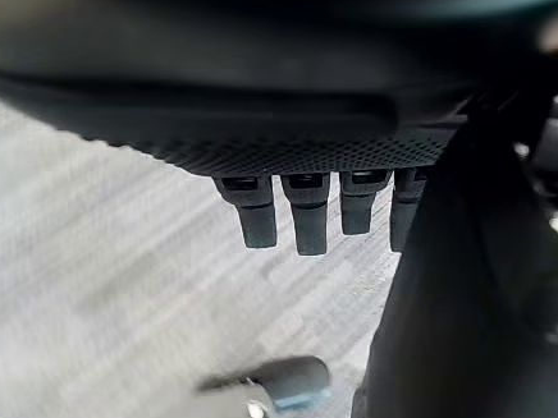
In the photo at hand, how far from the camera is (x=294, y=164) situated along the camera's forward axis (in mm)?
91

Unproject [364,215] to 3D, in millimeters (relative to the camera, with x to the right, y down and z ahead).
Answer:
(35, 3, 156)

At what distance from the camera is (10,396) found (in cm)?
53.6

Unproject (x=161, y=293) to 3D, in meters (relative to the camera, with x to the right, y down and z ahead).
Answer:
(-0.160, 0.118, 0.569)

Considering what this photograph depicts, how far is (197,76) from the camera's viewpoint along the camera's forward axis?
5.9cm

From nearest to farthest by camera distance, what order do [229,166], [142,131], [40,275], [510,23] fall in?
[510,23] → [142,131] → [229,166] → [40,275]

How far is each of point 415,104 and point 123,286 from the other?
56.8cm

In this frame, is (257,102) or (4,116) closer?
(257,102)

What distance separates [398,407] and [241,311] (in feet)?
1.708

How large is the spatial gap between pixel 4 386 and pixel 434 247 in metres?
0.637

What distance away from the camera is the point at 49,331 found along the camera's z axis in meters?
0.551

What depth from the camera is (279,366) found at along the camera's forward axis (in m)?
0.569

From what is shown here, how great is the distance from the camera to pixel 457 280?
0.187ft

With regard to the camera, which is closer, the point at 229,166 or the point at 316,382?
the point at 229,166

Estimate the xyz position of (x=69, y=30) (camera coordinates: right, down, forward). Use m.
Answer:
(-0.027, -0.023, 0.055)

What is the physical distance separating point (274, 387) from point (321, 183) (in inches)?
19.73

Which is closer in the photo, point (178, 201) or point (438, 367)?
point (438, 367)

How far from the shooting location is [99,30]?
2.15 inches

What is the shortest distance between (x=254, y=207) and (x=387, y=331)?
84 millimetres

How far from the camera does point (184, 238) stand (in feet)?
1.909

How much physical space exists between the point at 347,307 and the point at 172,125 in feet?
1.843

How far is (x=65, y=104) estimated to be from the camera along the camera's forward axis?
6.6 centimetres

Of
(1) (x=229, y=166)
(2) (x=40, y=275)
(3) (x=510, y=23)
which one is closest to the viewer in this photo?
(3) (x=510, y=23)
